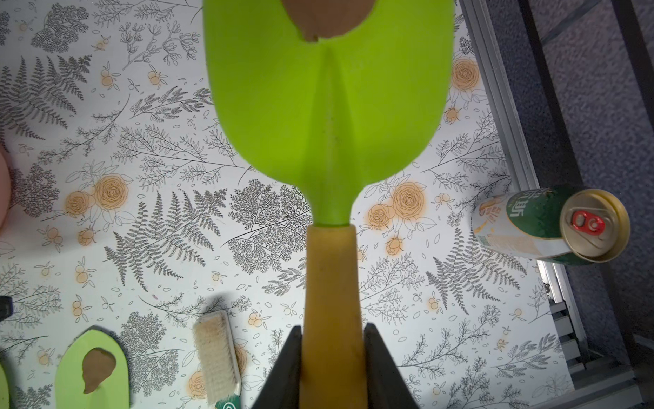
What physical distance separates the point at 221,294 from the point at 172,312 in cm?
6.1

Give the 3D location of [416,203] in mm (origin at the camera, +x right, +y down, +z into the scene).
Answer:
(112, -1, 293)

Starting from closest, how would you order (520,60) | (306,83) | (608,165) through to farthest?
1. (306,83)
2. (608,165)
3. (520,60)

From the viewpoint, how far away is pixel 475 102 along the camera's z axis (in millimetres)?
302

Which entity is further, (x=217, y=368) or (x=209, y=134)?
(x=209, y=134)

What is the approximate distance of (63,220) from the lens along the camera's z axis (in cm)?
28.8

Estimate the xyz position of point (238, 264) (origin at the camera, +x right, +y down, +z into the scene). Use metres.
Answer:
(-0.106, 0.067, 0.287)

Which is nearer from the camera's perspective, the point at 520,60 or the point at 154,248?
the point at 154,248

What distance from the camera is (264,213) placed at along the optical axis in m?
0.291

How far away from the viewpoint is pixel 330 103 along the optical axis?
0.068 meters

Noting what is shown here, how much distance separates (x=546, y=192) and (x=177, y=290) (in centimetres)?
39.2

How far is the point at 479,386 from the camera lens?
0.281 meters

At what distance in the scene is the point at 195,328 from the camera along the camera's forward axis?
0.262 meters

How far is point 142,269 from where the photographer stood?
0.286 m

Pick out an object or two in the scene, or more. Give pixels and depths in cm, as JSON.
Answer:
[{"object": "can", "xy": [530, 229], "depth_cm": 20.2}, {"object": "soiled trowel", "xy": [326, 100], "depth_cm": 6.8}]

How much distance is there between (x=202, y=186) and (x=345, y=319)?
0.280 metres

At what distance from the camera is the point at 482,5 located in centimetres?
32.3

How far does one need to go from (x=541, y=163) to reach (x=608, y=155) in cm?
6.6
